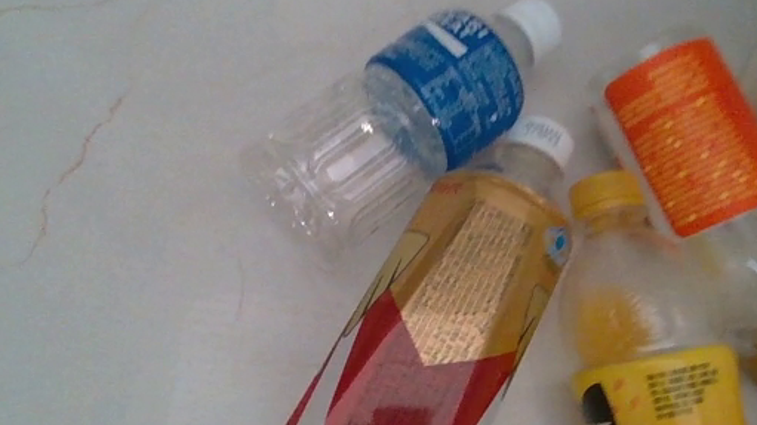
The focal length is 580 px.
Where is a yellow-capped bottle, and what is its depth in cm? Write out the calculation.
Position in the image: (657, 384)
Edges: (580, 407), (738, 379)
Apparent span = sqrt((738 - 580)**2 + (407 - 379)**2) = 160 px
True span ~ 5.7 cm
Distance = focal length * true span / apparent span = 580 * 5.7 / 160 = 20.7 cm
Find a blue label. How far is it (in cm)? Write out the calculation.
Position in the image: (452, 59)
Edges: (416, 28), (498, 135)
Apparent span = sqrt((498 - 416)**2 + (135 - 28)**2) = 135 px
True span ~ 5.8 cm
Distance = focal length * true span / apparent span = 580 * 5.8 / 135 = 24.9 cm
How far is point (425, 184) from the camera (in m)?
0.26
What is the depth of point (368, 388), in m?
0.20
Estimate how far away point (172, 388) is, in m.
0.26
